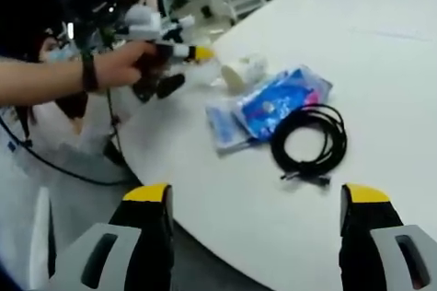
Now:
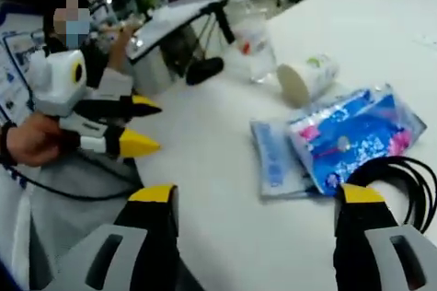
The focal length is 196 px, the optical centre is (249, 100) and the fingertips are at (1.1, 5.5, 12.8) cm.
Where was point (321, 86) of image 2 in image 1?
[252, 76]
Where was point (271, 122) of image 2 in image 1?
[220, 106]
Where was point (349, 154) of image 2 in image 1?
[274, 113]
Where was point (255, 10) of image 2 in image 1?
[210, 31]
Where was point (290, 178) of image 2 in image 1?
[236, 137]
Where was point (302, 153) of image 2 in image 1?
[243, 121]
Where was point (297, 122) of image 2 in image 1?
[238, 102]
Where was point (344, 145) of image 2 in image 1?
[269, 107]
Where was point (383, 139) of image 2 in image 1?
[298, 99]
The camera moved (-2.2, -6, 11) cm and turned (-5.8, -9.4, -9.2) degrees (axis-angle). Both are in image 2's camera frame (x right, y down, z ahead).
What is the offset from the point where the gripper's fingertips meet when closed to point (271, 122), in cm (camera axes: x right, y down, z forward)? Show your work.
In image 1: (220, 106)
Lens distortion: small
Corrected for the turn = (220, 106) rotated by (5.8, 9.4, 9.2) degrees = (253, 84)
Parallax in y = 84 - 122 = -38 px
Pixels from centre = 84 - 100 = -16 px
Depth = (focal length · move down - pixels from centre · move ahead) / parallax = (196 · (-6) - (-16) · 11) / (-38) = (-1176 - (-176)) / (-38) = -1000 / (-38) = 26.3 cm
Right of the camera ≈ 3.1 cm
Down from the camera ≈ 3.0 cm
Offset = (right, down, depth) - fingertips = (3.1, 3.0, 26.3) - (1.1, 5.5, 12.8) = (2.0, -2.5, 13.5) cm
Is that point where the fingertips would close? no
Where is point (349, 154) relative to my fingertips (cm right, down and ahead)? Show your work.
In image 1: (274, 113)
Lens distortion: too large to triangulate
Depth ≈ 18.7 cm
Right of the camera ≈ 10.9 cm
Down from the camera ≈ 5.8 cm
Offset = (right, down, depth) - fingertips = (10.9, 5.8, 18.7) - (1.1, 5.5, 12.8) = (9.8, 0.3, 5.9) cm
Is that point where the fingertips would close? no
